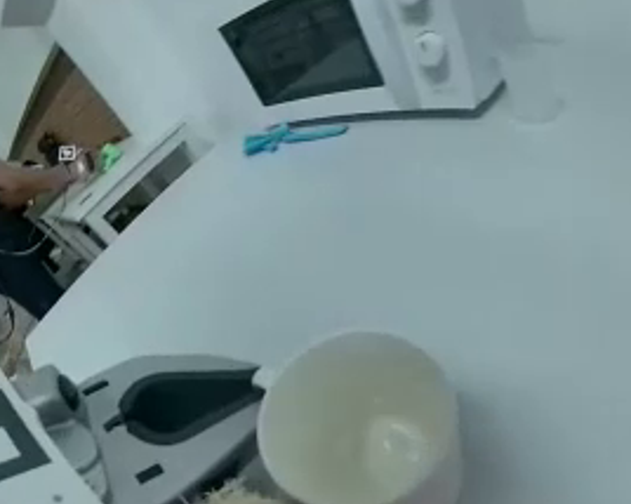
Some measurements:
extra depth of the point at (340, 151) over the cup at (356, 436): 387mm
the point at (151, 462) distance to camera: 123mm
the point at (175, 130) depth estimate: 1365mm
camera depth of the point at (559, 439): 172mm
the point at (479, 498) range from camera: 161mm
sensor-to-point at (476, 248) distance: 312mm
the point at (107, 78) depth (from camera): 1511mm
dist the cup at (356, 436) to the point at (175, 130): 1442mm
